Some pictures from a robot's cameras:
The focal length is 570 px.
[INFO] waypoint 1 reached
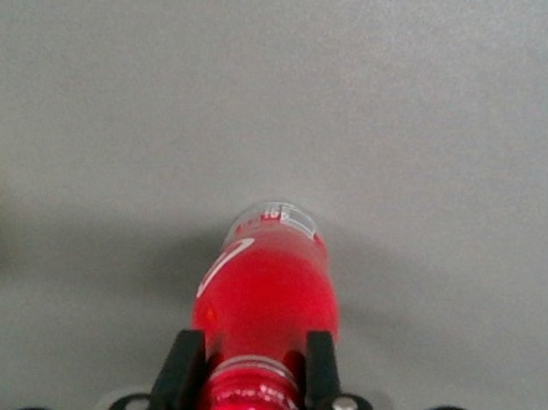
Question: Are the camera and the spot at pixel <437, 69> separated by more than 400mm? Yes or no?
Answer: no

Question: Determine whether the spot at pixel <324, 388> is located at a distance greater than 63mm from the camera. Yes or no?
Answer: yes

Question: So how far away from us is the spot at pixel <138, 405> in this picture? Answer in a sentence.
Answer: I'd estimate 113mm.

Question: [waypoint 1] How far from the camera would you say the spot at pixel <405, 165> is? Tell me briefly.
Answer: Looks like 291mm.

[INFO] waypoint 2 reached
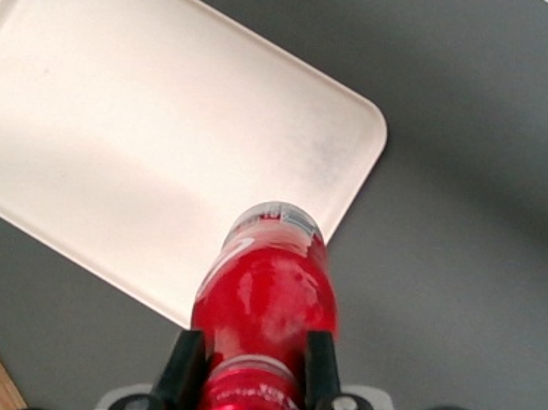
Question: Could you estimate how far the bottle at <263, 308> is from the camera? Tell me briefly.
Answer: About 161mm.

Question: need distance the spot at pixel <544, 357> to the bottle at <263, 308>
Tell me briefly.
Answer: 473mm

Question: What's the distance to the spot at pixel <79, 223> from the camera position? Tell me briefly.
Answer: Looks like 533mm.

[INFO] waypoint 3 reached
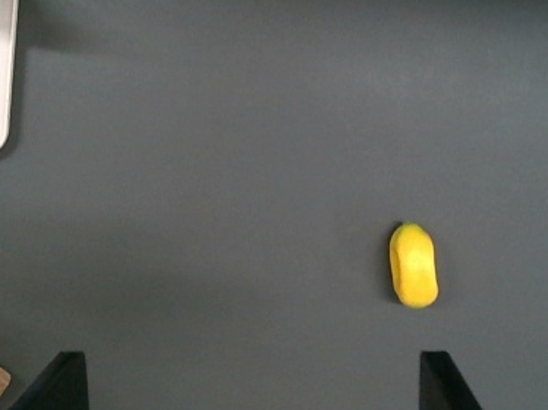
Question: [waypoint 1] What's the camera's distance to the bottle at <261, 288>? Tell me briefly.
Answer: Around 172mm.

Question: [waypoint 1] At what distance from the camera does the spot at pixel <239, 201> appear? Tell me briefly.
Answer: Close to 296mm.

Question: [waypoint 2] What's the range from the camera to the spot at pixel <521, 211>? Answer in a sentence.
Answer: The depth is 531mm.

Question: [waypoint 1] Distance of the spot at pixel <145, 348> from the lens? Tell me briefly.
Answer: 312mm, roughly.

